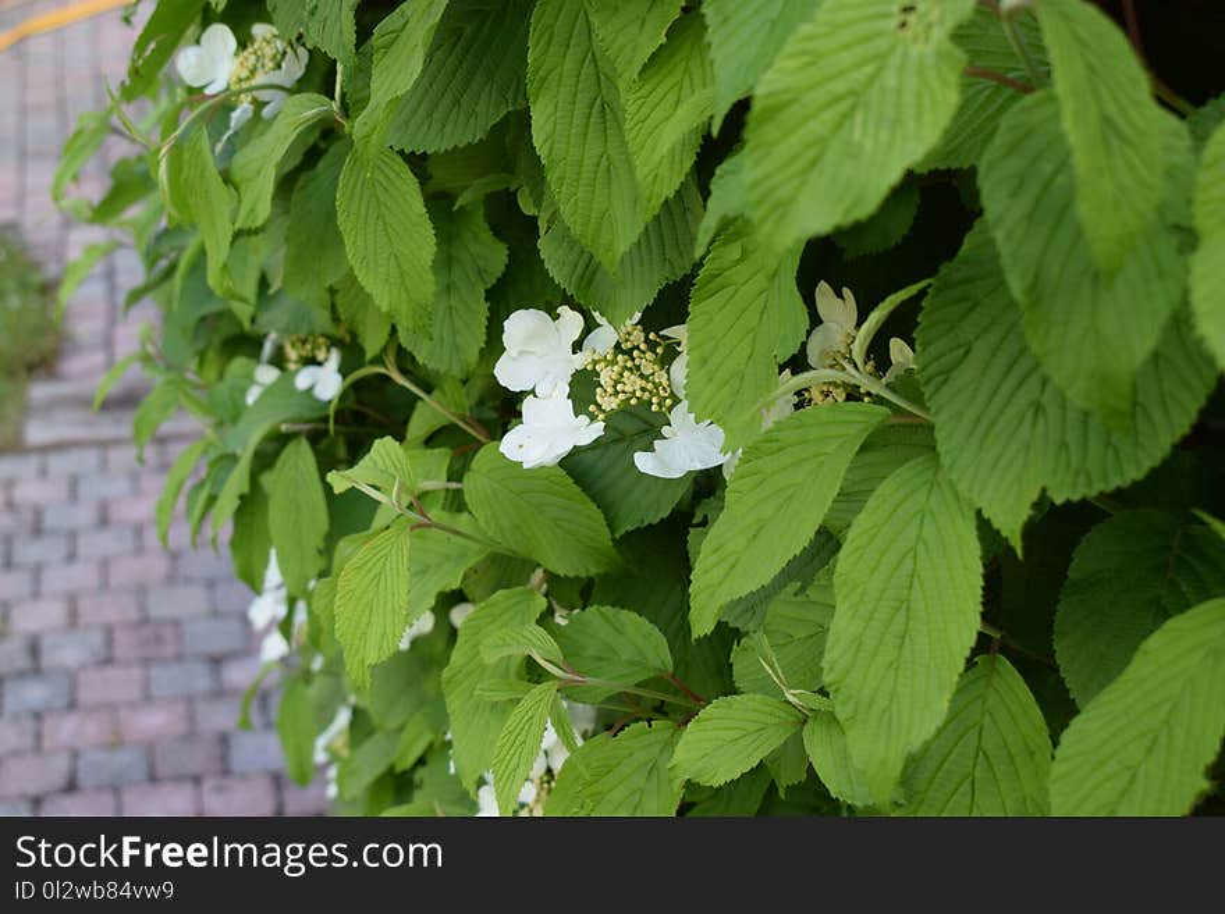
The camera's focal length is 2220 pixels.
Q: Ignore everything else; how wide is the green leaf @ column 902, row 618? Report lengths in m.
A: 0.037 m
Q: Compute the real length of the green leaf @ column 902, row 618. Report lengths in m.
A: 0.092 m
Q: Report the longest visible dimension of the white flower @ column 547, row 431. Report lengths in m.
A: 0.034 m
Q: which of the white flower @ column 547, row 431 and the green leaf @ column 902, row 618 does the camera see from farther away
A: the white flower
